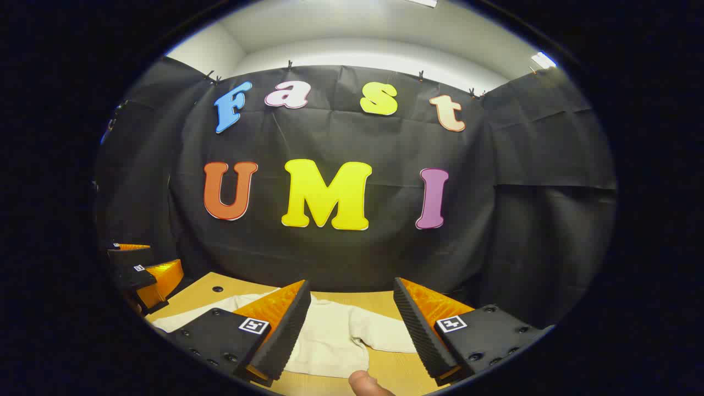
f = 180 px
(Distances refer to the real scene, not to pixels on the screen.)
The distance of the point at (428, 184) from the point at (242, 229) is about 92.3 cm.
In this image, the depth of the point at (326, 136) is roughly 75.7 cm.
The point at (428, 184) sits 79.4 cm from the camera.
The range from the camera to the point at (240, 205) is 69.7 cm.
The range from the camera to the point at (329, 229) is 75.6 cm.
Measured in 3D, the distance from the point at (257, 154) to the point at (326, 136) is 34.0 cm.
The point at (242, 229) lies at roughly 70.2 cm from the camera.
